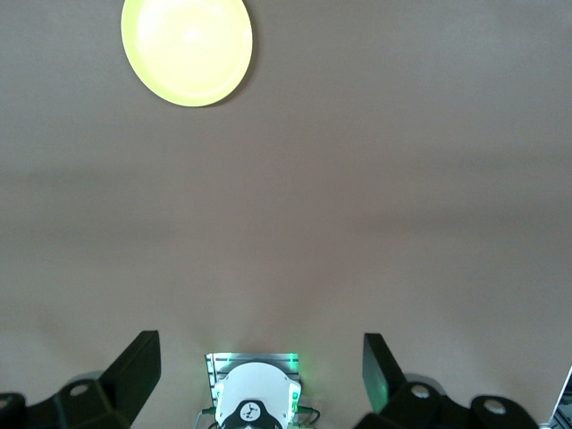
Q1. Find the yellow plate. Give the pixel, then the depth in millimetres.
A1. x=188, y=50, 506 mm

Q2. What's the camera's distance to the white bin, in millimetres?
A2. Can't see any white bin.

